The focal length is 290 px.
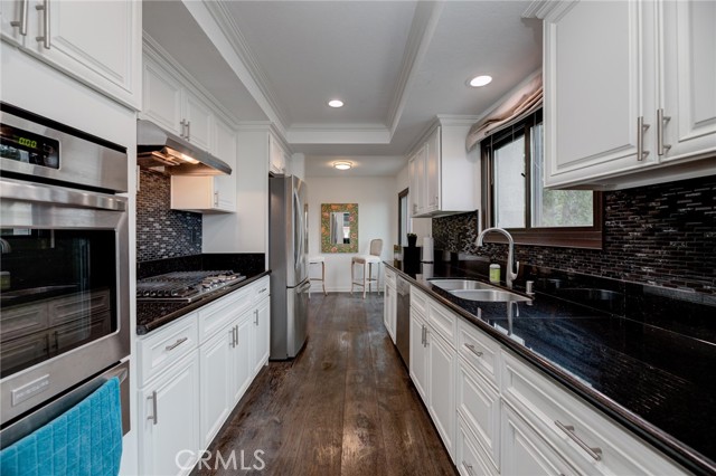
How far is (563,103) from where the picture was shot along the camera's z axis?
1242 mm

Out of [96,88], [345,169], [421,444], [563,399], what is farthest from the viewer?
[345,169]

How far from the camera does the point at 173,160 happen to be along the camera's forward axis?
1795 millimetres

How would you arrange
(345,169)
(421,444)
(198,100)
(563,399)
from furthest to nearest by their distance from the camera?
1. (345,169)
2. (198,100)
3. (421,444)
4. (563,399)

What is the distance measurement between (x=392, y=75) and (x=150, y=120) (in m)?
1.76

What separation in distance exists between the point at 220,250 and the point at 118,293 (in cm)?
192

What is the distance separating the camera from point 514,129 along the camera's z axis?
2.33 m

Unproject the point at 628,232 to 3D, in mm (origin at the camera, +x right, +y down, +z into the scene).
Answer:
(1224, -23, 1336)

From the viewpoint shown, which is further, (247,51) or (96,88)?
(247,51)

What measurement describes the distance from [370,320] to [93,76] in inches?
155

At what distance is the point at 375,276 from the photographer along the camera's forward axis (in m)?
6.43

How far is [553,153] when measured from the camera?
1.31 meters

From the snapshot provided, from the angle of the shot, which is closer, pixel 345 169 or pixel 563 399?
pixel 563 399

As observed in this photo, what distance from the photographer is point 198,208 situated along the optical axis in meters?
2.35

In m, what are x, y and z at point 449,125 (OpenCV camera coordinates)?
(0.84, -1.04, 2.73)

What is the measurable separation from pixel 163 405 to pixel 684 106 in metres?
2.10

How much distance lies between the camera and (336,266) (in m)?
6.43

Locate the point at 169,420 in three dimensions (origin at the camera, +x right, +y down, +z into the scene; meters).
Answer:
(-0.84, 0.82, 1.31)

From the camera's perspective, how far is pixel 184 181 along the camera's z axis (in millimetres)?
2338

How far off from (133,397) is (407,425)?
158 centimetres

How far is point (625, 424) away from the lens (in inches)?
23.1

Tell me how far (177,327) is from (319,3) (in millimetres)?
1870
